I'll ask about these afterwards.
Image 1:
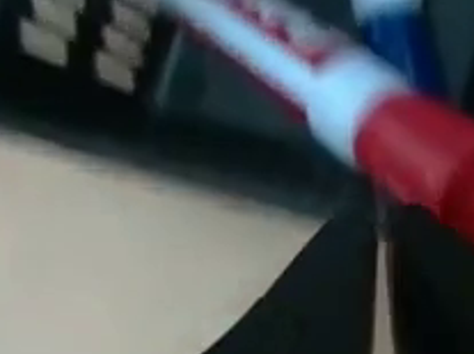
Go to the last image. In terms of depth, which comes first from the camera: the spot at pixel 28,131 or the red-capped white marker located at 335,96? red-capped white marker located at 335,96
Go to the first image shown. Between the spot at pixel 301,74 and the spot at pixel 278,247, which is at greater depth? spot at pixel 278,247
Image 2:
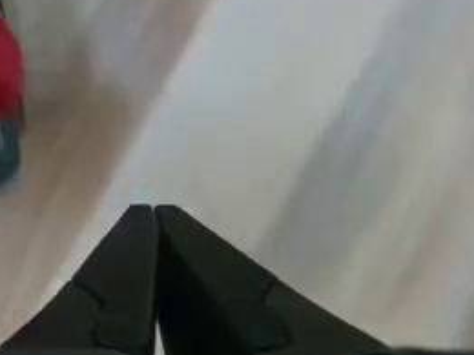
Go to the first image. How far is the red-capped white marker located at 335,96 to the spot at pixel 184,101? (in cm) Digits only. 7.8
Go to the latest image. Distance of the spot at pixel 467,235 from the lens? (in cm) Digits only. 16.8
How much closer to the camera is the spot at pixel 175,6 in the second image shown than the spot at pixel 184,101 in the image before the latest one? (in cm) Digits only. 3.3
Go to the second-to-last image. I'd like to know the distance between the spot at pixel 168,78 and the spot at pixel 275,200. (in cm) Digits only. 7.7
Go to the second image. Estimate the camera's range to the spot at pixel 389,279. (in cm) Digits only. 16.8
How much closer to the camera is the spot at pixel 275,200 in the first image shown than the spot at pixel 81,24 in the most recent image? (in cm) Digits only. 3.0
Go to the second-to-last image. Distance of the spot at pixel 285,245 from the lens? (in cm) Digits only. 18.4
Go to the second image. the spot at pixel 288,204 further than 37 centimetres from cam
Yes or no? No
